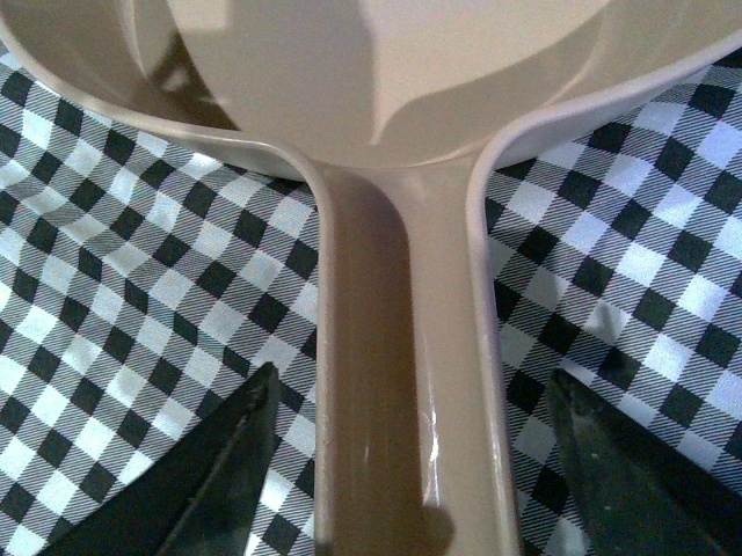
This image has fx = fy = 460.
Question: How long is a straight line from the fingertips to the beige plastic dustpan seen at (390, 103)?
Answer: 3.9in.

